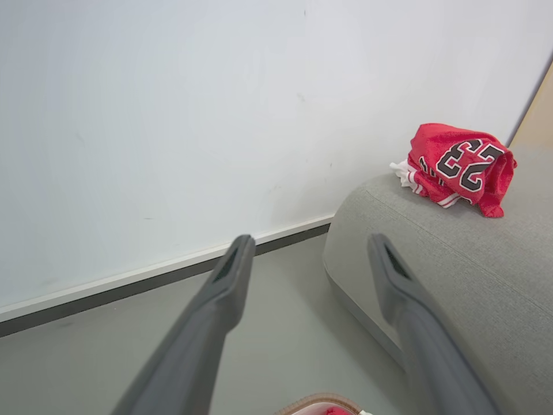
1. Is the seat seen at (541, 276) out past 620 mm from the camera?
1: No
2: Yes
1
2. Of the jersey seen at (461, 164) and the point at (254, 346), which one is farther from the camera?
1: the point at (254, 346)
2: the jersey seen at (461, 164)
1
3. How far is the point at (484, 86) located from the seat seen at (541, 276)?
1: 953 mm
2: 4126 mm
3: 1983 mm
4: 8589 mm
1
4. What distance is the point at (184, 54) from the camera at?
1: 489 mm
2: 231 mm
1
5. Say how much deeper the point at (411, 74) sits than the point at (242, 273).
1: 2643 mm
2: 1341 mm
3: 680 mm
3
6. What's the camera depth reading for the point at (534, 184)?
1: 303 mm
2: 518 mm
2
